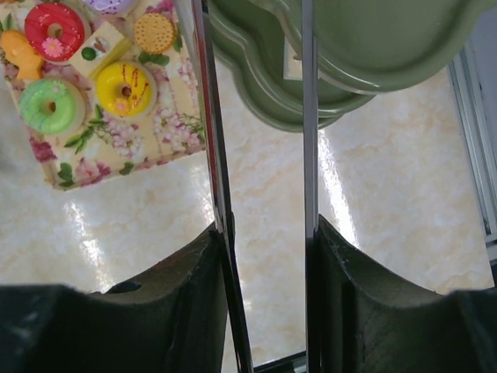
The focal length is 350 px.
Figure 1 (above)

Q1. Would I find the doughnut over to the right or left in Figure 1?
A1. Left

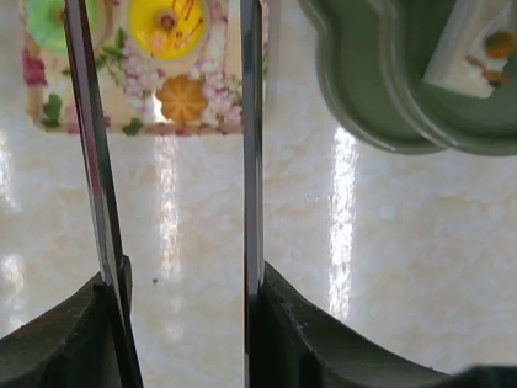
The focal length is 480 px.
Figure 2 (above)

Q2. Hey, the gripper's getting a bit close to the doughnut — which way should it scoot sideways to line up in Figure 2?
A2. Left

